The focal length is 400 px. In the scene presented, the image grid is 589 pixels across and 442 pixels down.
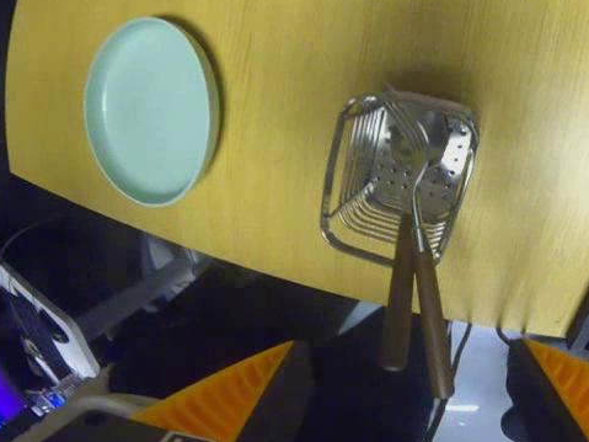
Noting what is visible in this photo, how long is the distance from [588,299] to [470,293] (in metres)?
0.10

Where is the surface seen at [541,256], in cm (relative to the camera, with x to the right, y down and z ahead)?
(19.2, 3.6, 27.4)

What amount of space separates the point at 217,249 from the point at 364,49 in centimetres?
27.2

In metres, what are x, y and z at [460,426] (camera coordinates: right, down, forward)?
(0.517, 0.850, 1.164)

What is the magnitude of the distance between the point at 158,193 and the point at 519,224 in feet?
1.19

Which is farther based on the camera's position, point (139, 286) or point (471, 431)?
point (139, 286)

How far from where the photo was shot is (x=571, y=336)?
27.7cm

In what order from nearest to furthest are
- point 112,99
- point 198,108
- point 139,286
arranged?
1. point 198,108
2. point 112,99
3. point 139,286

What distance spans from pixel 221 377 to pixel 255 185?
10.60 inches

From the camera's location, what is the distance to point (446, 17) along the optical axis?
24.5 cm

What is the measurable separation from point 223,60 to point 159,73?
0.08 metres

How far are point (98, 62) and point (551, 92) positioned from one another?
45.0 centimetres

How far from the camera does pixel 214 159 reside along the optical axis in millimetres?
387

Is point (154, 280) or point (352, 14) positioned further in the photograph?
point (154, 280)

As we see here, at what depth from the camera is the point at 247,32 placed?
0.32 meters

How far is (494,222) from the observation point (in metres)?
0.28

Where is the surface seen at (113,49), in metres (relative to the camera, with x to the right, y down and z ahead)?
(-0.216, -0.203, 0.379)

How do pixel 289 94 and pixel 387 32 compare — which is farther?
pixel 289 94

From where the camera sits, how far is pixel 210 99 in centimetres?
34.0

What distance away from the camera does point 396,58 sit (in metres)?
0.27

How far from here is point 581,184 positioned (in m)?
0.24

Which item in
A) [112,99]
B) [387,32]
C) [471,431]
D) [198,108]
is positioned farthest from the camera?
[471,431]

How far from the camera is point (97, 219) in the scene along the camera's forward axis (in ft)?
4.37
